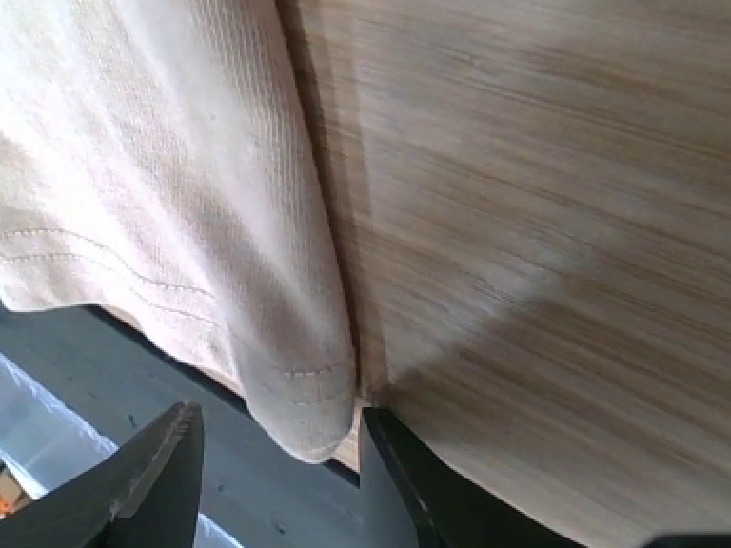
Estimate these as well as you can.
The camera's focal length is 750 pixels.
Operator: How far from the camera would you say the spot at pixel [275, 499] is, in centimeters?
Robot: I'd estimate 22.0 cm.
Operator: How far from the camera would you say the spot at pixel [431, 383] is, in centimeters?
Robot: I'd estimate 12.7 cm.
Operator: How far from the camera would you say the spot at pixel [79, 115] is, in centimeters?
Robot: I'd estimate 13.0 cm.
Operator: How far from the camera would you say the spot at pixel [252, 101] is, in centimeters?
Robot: I'd estimate 9.6 cm.
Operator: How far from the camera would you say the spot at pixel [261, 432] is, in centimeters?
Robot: I'd estimate 19.5 cm.
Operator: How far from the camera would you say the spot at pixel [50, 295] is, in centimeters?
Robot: I'd estimate 18.4 cm.
